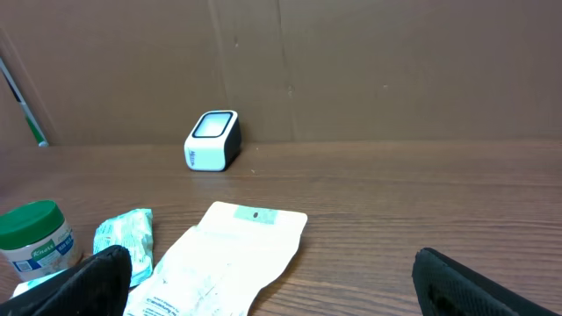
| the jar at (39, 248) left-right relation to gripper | left |
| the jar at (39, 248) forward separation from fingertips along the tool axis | 17.9 centimetres |
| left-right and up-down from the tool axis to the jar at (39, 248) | left 27.8 centimetres, down 16.2 centimetres |
